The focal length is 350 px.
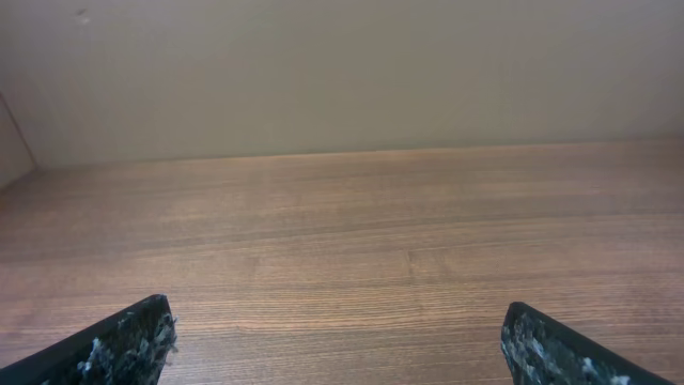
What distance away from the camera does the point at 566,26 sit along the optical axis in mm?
539

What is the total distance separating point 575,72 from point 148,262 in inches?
27.34

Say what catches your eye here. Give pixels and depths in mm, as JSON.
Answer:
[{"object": "plain beige wall", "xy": [342, 64], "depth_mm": 564}]

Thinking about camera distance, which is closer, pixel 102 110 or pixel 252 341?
pixel 252 341

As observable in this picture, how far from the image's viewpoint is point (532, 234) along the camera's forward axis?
1.305ft

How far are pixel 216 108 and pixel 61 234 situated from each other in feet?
0.95

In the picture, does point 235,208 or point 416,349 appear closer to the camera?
point 416,349

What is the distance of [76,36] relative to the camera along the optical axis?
53.6cm

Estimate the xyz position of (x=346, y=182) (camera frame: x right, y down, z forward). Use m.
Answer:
(0.007, -0.017, 0.526)

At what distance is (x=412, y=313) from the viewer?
30.8cm

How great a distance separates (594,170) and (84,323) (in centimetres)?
67.6

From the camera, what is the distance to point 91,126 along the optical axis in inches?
23.88

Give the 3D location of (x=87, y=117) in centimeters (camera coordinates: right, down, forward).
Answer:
(-44.5, -13.3, 59.8)

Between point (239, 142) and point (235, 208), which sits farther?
point (239, 142)

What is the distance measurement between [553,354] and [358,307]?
25.4 cm

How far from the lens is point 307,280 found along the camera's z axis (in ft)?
1.15

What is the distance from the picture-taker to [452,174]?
1.758ft

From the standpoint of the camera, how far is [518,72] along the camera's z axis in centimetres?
57.3
